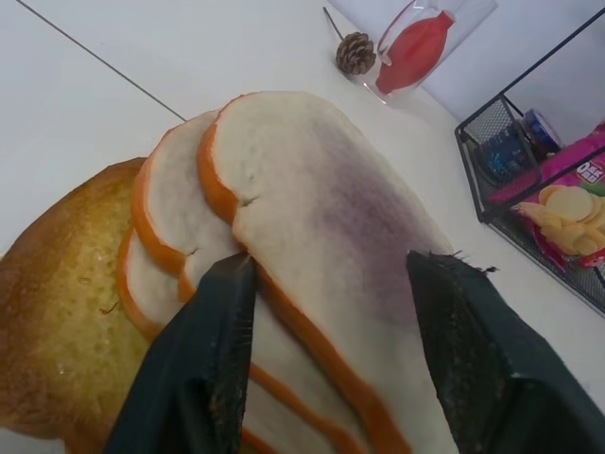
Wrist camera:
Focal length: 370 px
Farther one, point column 146, row 125 or point column 523, row 226?
Probably point column 523, row 226.
What's the range from the camera to point column 182, row 148? Use millimeters.
115 mm from the camera.
From this vantage point, how far off is point column 590, row 320? Use millimeters.
It's 418 mm away.
Depth reading at point column 194, row 379? Use millimeters.
I'd say 60 mm.
Say the depth of point column 337, row 265. Use millimeters.
About 103 mm.
From where this photo was taken, how far away is point column 279, row 172? Use millimeters.
Close to 113 mm.
What is the Euclidean distance between point column 337, row 265 and point column 194, row 379? Use millimeters.
About 53 mm, straight-line.
Estimate the real-world distance between point column 590, row 320 and point column 523, row 226. Use millimeters.
roughly 140 mm
